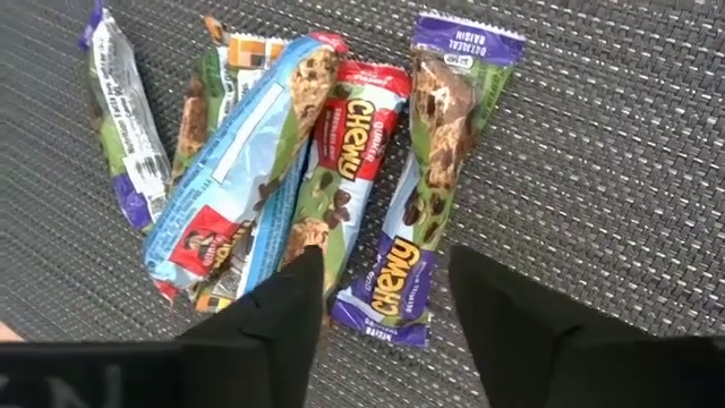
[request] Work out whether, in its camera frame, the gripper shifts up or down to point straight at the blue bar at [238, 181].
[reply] up
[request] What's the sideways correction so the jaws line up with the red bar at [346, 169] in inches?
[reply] left: 0.6
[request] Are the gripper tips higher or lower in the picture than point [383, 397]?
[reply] higher
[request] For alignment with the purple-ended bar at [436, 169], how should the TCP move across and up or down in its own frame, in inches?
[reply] right: 0.7 / up: 0.8
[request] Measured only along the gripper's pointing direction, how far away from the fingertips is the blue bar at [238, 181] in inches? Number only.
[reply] 1.6
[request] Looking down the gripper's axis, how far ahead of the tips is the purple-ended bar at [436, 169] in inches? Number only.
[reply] 1.2
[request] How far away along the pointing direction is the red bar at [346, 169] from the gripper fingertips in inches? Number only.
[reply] 2.1
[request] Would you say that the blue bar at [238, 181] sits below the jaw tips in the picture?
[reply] no
